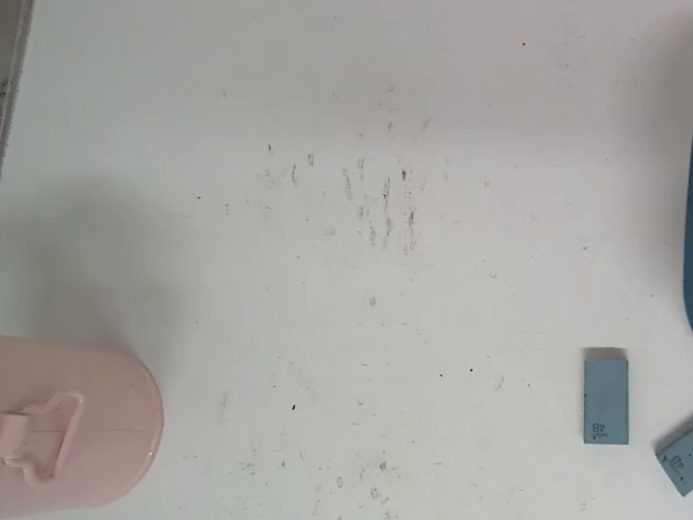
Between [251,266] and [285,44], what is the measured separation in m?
0.145

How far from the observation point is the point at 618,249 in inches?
12.85

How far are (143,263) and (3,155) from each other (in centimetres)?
13.7

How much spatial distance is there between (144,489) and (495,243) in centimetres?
25.7

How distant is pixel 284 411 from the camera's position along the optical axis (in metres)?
0.390

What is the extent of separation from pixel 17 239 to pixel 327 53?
24.0 cm

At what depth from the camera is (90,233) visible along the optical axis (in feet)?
1.561

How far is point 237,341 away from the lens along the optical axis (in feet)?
1.358

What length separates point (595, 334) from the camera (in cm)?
32.1

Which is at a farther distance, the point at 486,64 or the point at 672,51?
the point at 486,64

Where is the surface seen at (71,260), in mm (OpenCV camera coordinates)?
(-168, 4, 477)

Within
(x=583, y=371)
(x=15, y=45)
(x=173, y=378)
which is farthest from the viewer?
(x=15, y=45)

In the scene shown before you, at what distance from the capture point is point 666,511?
0.284m

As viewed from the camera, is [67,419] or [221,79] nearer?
[67,419]

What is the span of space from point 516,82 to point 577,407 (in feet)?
0.641

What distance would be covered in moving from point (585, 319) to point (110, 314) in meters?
0.306

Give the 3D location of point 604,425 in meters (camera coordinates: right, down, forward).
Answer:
(0.138, 0.085, 0.299)

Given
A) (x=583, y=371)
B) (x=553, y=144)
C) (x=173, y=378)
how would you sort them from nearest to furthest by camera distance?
(x=583, y=371)
(x=553, y=144)
(x=173, y=378)

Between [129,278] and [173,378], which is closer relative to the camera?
[173,378]

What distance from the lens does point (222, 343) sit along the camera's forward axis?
0.418 meters

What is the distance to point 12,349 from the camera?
1.169 ft

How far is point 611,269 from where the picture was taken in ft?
1.068

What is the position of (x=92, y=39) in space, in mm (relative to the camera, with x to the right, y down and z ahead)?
(-163, -141, 514)
